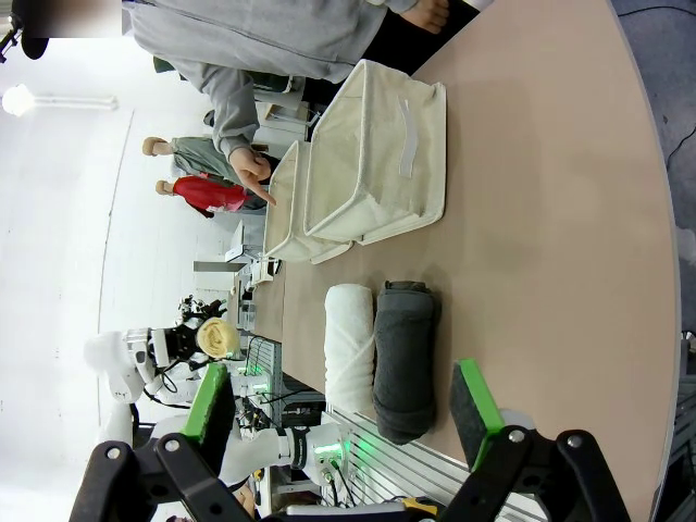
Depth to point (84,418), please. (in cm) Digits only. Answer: 423.5
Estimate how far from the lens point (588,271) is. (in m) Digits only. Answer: 0.307
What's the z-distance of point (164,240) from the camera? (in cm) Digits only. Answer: 521.7
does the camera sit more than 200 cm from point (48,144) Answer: yes
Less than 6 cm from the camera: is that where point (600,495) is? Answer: no
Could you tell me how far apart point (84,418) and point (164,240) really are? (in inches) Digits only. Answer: 109.4
